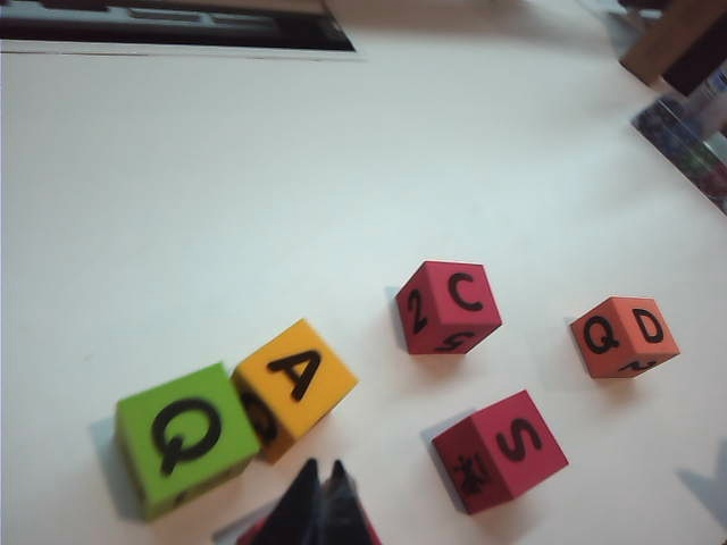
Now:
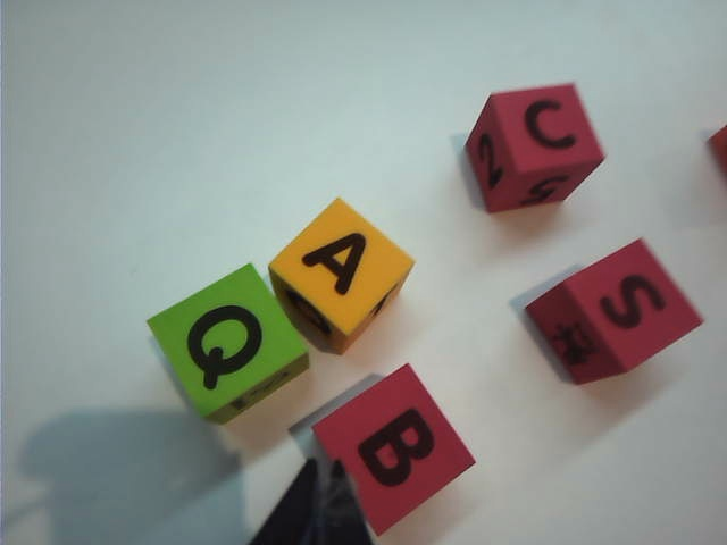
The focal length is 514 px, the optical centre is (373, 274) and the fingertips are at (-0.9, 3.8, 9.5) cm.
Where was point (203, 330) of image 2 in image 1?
[169, 418]
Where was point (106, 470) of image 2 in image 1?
out of view
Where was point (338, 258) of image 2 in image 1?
[297, 369]
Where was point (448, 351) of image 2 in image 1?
[367, 471]
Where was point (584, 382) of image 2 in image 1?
[475, 512]
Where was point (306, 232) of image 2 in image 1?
[272, 343]
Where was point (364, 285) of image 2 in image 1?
[315, 396]
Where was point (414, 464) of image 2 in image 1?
out of view
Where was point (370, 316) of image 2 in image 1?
[311, 427]
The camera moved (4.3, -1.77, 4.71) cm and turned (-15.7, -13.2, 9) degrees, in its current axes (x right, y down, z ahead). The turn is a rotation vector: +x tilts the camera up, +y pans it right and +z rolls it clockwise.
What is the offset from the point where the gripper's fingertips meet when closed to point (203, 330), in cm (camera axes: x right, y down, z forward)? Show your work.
Match in image 1: (169, 418)
Lens distortion: small
Without the rotation = (169, 418) rotated by (15.7, 13.2, -9) degrees = (314, 288)
Parallax in x = 314 - 203 = 111 px
Pixels from centre = 314 - 373 = -59 px
Depth = (focal length · move right - pixels from centre · move ahead) / parallax = (514 · 4.3 - (-59) · 4.71) / 111 = (2210.2 - (-277.89)) / 111 = 2488.09 / 111 = 22.4 cm
Right of the camera = (x - centre x) · depth / focal length = (203 - 373) · 22.4 / 514 = -7.4 cm
Down from the camera = (y - centre y) · depth / focal length = (330 - 274) · 22.4 / 514 = 2.4 cm
Offset = (right, down, depth) - fingertips = (-7.4, 2.4, 22.4) - (-0.9, 3.8, 9.5) = (-6.5, -1.4, 12.9) cm
Would the fingertips close on that exact spot? no
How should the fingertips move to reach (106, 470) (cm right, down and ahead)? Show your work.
Match in image 1: out of view, so can't triangulate
Estimated depth ≈ 25.0 cm
Right of the camera = (x - centre x) · depth / focal length = (106 - 373) · 25.0 / 514 = -13.0 cm
Down from the camera = (y - centre y) · depth / focal length = (470 - 274) · 25.0 / 514 = 9.5 cm
Offset = (right, down, depth) - fingertips = (-13.0, 9.5, 25.0) - (-0.9, 3.8, 9.5) = (-12.1, 5.7, 15.5) cm
Would the fingertips close on that exact spot? no
